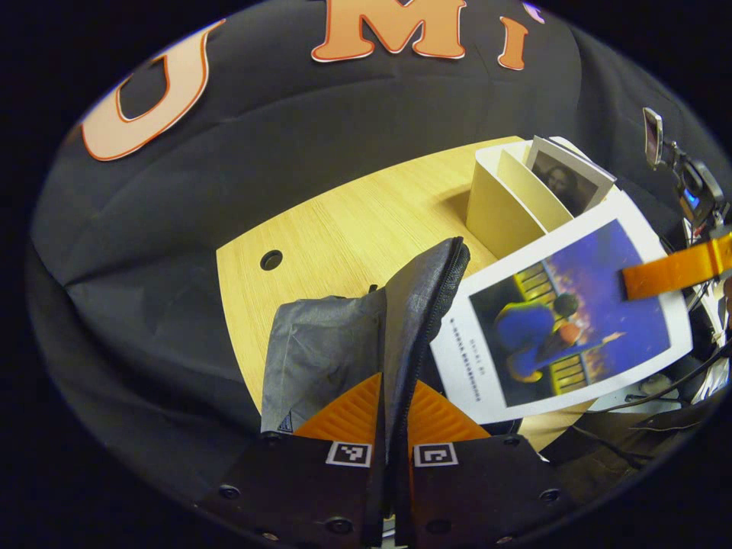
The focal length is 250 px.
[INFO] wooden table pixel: column 344, row 222
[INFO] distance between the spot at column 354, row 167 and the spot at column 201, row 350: 70.4 centimetres
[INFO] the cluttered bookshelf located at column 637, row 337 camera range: can't see any cluttered bookshelf
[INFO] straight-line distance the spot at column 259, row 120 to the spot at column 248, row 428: 87.0 centimetres
